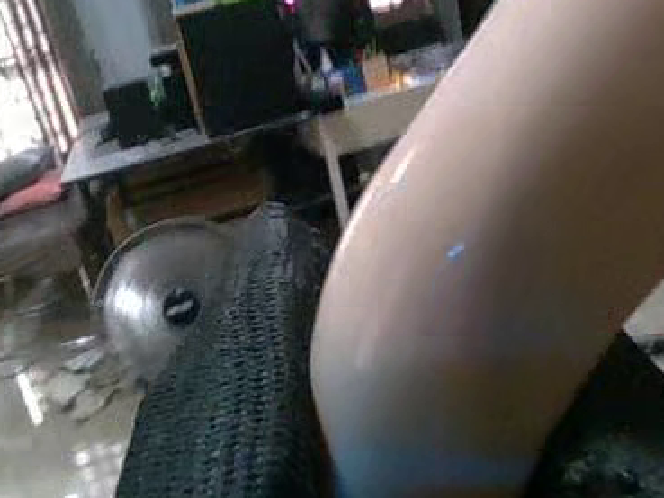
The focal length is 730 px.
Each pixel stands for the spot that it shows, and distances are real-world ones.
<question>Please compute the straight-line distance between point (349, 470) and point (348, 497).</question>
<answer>Around 0.003 metres, point to point.</answer>
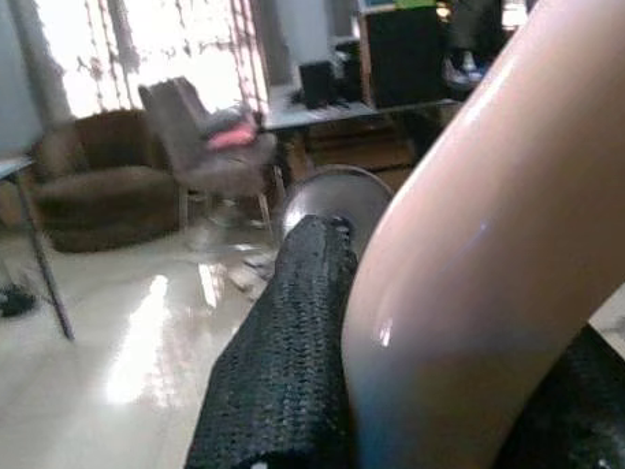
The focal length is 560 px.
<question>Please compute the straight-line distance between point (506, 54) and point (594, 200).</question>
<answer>Around 0.021 metres, point to point.</answer>
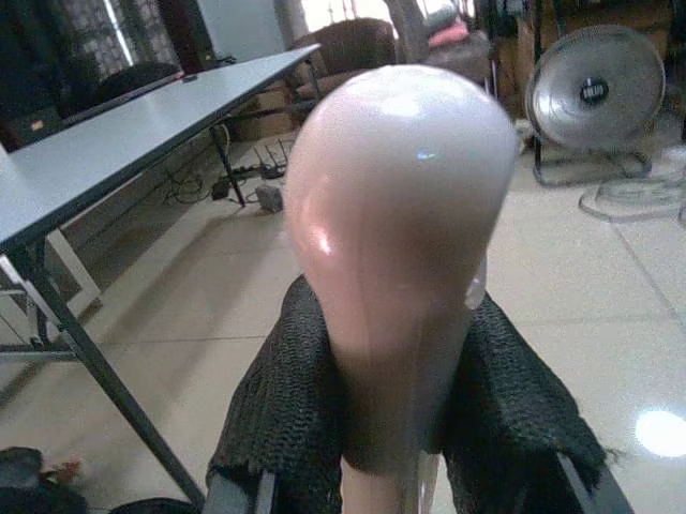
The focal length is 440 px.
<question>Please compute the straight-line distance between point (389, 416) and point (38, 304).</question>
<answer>Around 0.703 metres, point to point.</answer>
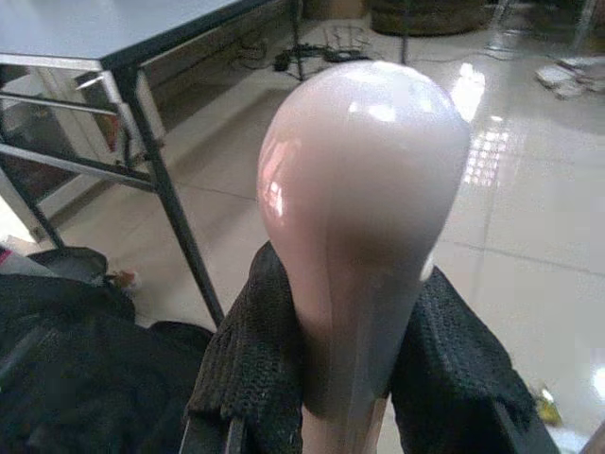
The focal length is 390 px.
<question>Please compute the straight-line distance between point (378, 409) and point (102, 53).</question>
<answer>Around 0.529 metres, point to point.</answer>
